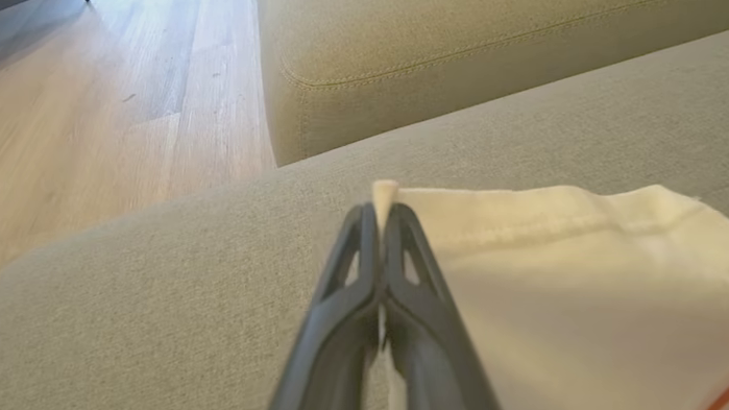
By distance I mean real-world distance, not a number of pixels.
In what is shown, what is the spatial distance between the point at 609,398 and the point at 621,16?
1.617ft

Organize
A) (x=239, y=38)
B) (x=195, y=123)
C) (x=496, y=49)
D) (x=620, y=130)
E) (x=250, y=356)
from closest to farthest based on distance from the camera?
(x=250, y=356), (x=620, y=130), (x=496, y=49), (x=195, y=123), (x=239, y=38)

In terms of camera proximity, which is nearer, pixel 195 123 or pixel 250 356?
pixel 250 356

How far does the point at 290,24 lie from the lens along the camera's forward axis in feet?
1.916

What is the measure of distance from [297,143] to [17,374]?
323mm

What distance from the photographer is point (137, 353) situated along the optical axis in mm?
273

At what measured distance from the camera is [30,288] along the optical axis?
1.111 feet

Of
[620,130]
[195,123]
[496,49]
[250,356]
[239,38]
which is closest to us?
[250,356]

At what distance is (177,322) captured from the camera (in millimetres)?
279

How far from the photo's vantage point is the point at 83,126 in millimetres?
1192

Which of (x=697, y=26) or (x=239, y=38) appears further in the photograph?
(x=239, y=38)

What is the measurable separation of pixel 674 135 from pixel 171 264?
0.301 metres

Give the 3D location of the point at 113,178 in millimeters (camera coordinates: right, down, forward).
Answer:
(-501, -53, 1033)

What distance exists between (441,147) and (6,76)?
1663 millimetres

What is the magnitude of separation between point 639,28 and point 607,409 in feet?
1.647

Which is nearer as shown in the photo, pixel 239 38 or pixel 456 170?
pixel 456 170

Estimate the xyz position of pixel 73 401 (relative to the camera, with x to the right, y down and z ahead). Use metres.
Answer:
(-0.142, 0.095, 0.263)

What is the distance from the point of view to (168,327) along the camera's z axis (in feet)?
0.915

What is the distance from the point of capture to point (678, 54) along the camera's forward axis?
339 millimetres

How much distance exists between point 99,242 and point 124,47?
131.9 cm

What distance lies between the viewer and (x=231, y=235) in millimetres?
319

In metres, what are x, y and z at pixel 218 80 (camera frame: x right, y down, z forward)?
(-0.349, -0.297, 1.207)

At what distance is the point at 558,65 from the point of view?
0.516m
